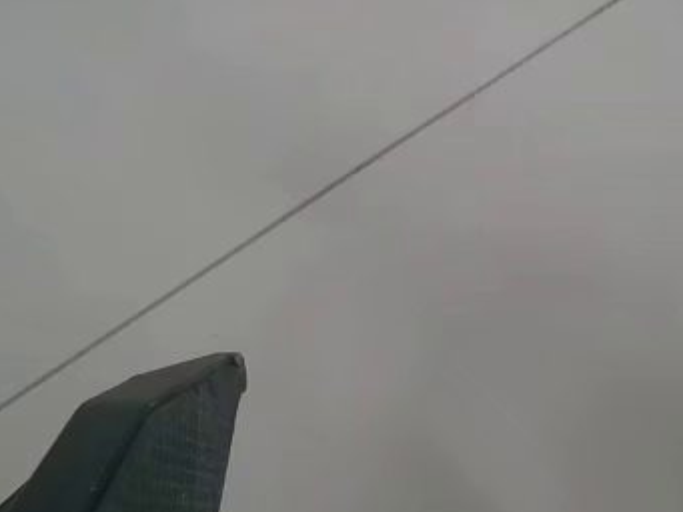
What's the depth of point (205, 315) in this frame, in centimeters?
20.3 centimeters.
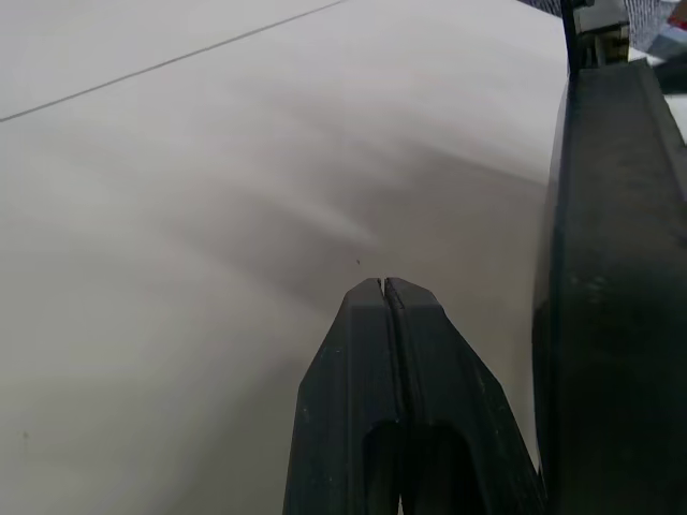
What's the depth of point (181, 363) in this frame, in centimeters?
10.0 centimeters.
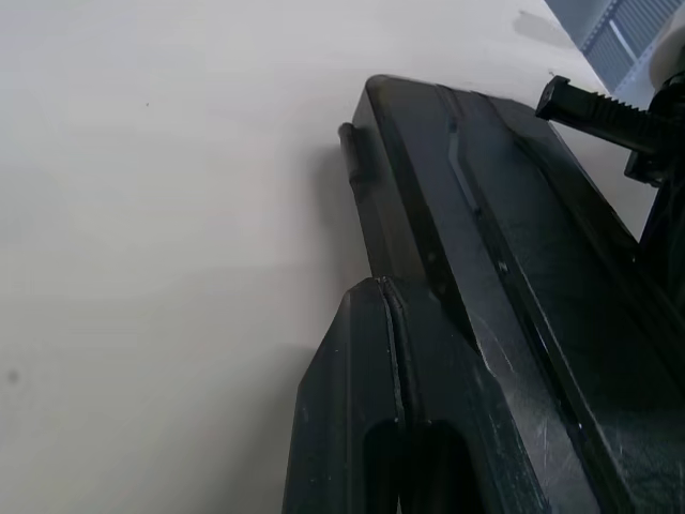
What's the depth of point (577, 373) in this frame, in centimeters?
8.5 centimeters.
